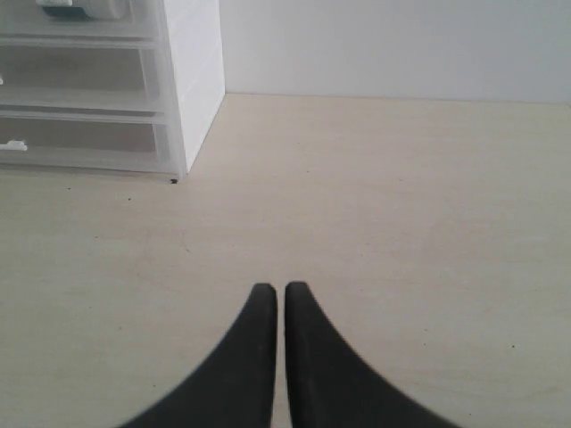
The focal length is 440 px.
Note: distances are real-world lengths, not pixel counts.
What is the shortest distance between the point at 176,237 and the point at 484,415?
0.274 metres

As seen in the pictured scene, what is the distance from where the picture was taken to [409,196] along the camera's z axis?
458mm

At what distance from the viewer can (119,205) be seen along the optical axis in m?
0.441

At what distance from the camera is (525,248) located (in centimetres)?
39.4

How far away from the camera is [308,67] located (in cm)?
64.1

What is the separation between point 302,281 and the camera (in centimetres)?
35.9

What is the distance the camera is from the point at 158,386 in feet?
0.931

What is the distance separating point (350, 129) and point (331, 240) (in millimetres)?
225

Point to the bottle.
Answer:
[85,10]

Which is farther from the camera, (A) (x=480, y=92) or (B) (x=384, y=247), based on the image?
(A) (x=480, y=92)

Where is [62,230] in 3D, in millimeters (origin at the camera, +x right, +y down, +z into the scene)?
(-204, 32, 408)

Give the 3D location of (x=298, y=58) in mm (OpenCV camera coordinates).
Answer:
(20, -198, 634)

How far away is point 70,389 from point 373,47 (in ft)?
1.763

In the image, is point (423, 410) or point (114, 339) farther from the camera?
point (114, 339)

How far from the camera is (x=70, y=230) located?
1.340 feet

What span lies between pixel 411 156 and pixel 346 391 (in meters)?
0.483

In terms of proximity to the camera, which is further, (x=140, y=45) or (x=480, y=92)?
(x=480, y=92)

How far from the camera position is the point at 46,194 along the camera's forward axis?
0.454 meters
